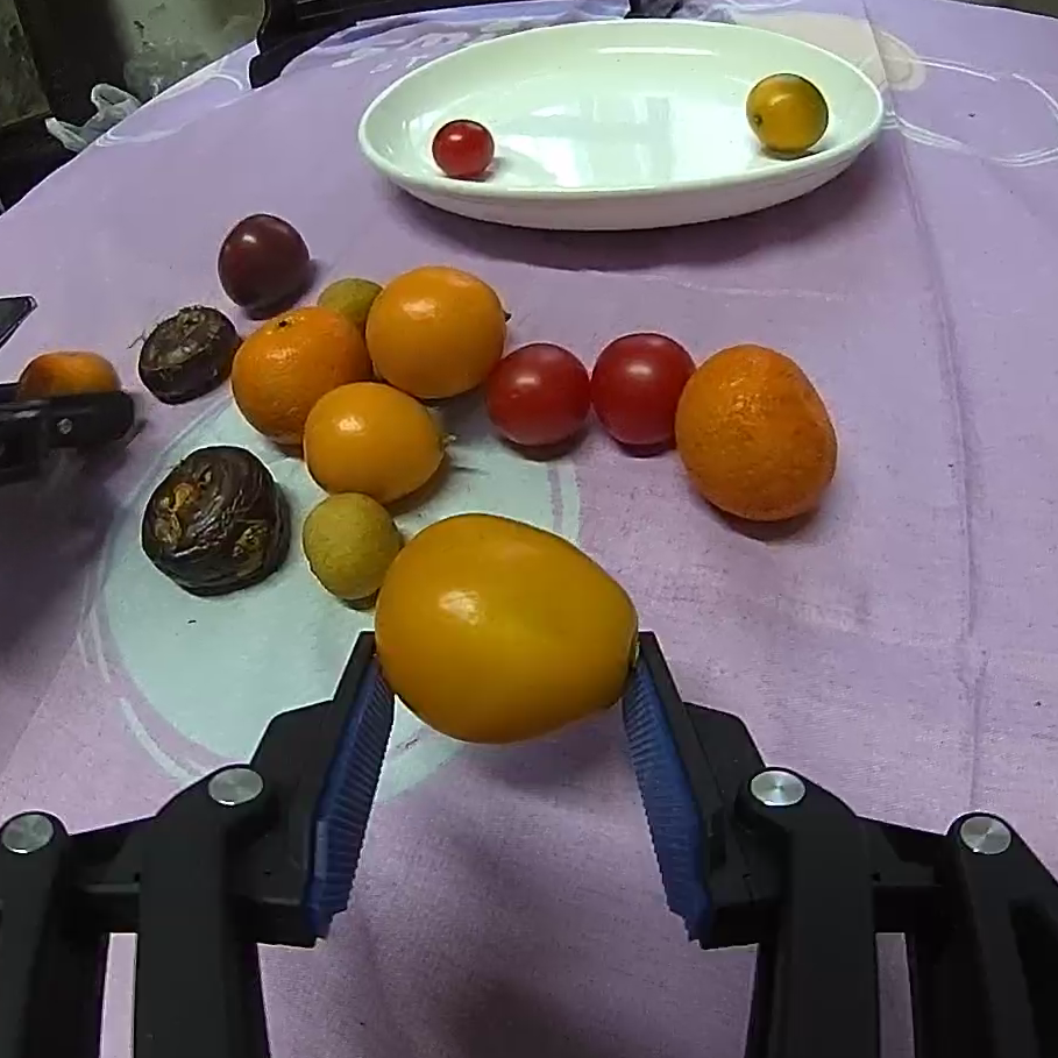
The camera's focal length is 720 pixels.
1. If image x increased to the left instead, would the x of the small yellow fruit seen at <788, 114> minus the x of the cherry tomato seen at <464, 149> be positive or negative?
Negative.
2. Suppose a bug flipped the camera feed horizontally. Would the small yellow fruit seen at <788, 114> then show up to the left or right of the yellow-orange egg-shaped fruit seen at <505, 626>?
Left.
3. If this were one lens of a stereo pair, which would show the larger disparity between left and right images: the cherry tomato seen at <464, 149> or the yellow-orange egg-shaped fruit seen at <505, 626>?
The yellow-orange egg-shaped fruit.
